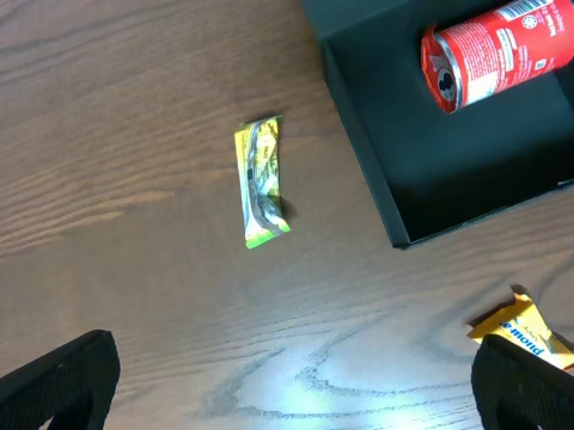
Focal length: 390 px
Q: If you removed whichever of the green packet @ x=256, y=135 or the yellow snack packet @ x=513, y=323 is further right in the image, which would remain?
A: the green packet
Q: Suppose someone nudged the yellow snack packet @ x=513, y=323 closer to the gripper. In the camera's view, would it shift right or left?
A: left
